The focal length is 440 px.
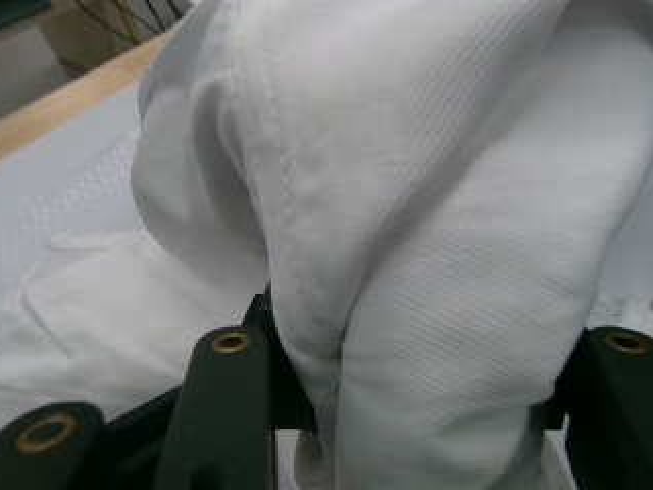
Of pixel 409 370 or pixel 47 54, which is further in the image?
pixel 47 54

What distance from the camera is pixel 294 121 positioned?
0.224 feet

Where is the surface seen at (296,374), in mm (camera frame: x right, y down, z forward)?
(-5, 23, 80)

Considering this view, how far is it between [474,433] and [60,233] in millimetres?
251

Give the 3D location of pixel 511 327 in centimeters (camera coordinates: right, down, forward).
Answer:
(2.6, 1.2, 6.1)

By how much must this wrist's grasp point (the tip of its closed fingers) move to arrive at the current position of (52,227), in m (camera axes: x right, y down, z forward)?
(-0.169, -0.017, 0.143)

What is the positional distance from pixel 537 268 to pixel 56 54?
1.956 meters

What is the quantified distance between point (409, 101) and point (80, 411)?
0.062 m

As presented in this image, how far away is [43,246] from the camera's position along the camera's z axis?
24.6 cm

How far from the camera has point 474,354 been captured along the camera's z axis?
0.062 metres

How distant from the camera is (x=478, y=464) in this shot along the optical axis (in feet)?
0.218

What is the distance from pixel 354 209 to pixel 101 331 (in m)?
0.171

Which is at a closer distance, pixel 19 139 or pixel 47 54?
pixel 19 139

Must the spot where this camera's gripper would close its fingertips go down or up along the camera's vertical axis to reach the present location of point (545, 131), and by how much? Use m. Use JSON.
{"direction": "up", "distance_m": 0.024}

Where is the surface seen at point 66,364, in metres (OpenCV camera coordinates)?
(-0.106, 0.049, 0.186)

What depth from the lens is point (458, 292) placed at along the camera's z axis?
6.3cm

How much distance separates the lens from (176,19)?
1.441 m

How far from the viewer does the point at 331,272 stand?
6.7 centimetres

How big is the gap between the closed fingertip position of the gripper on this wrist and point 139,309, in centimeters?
13.4

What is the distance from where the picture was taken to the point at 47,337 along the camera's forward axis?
0.644 ft

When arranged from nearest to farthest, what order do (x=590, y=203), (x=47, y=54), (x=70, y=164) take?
(x=590, y=203)
(x=70, y=164)
(x=47, y=54)

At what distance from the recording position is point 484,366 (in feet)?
0.203

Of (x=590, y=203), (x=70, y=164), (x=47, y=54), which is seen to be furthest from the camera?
(x=47, y=54)

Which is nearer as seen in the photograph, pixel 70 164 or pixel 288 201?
pixel 288 201

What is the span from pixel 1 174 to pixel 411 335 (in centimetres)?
32.5

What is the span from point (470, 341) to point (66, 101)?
0.412 meters

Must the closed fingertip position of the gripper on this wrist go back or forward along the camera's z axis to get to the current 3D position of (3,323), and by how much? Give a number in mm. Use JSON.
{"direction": "forward", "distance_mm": 95}
